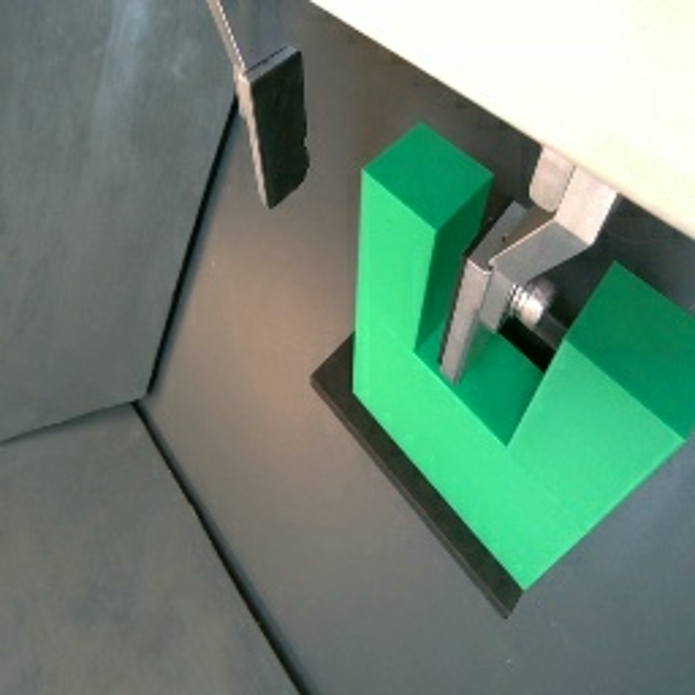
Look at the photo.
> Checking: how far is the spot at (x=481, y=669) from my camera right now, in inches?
8.4 inches
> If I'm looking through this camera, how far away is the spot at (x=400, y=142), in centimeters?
14.1 centimeters
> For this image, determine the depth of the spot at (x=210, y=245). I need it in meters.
0.311 meters
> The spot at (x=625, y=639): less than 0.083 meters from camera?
no
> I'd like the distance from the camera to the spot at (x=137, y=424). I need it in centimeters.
35.8 centimeters
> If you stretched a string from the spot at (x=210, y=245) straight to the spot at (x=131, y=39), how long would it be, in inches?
4.2 inches
